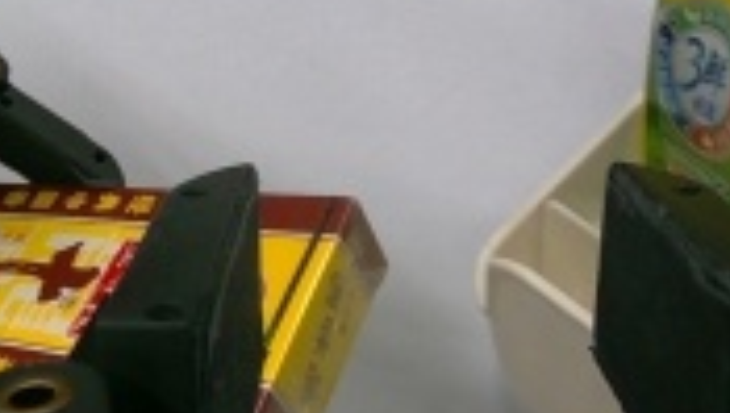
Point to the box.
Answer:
(98,277)

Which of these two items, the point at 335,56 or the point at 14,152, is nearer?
the point at 14,152

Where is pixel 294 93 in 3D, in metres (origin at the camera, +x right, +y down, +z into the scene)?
(-0.029, -0.046, 0.369)

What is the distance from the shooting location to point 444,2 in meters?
0.390

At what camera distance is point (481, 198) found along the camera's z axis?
328mm

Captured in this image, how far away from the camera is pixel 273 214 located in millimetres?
201

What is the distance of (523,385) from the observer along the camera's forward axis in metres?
0.259

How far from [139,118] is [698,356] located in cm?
32.1

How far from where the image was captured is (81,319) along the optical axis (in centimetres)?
19.9

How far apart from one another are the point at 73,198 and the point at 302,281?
75 millimetres

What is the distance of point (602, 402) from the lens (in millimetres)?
221

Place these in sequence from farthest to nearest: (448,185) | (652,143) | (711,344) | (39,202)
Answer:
(448,185) → (652,143) → (39,202) → (711,344)

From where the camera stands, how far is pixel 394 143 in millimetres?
347

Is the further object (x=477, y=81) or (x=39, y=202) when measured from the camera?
(x=477, y=81)

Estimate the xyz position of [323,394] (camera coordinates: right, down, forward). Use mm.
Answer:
(-9, 38, 188)

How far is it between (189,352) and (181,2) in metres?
0.366

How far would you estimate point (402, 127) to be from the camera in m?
0.351
